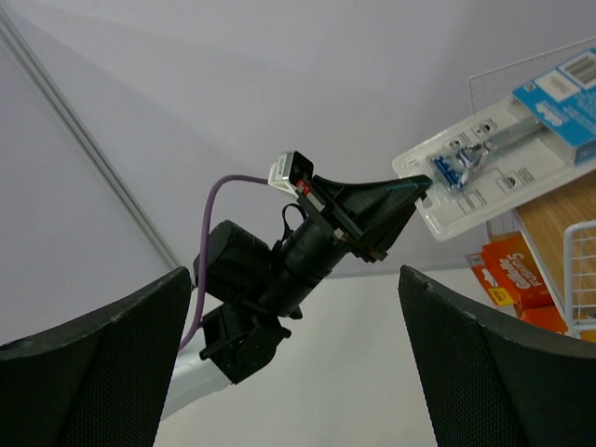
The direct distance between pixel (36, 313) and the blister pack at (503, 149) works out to 38.3 in.
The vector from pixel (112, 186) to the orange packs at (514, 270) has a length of 39.7 in.
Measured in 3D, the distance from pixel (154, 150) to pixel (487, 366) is 38.7 in.
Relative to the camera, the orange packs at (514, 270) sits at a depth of 17.0 in.
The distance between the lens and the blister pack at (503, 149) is 12.2 in.
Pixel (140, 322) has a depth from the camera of 4.0 in.
